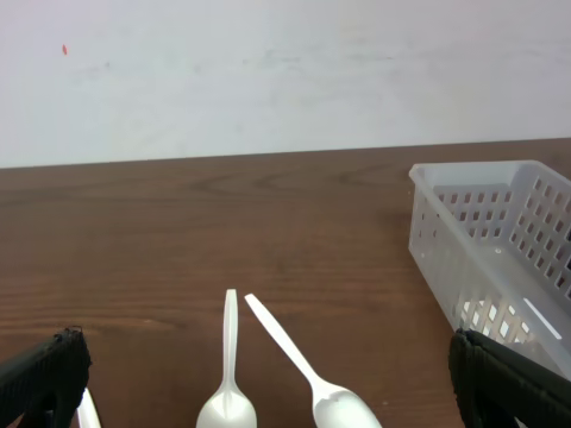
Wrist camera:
fingertips to the close spoon @ 339,409:
184 millimeters
